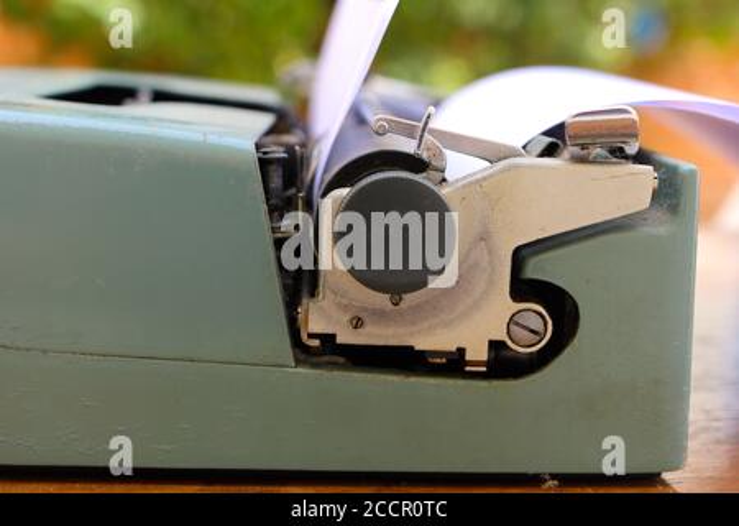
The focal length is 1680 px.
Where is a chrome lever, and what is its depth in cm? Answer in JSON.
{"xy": [444, 140], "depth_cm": 50.8}
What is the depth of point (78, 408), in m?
0.487
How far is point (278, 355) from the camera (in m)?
0.487
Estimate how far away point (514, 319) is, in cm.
49.2
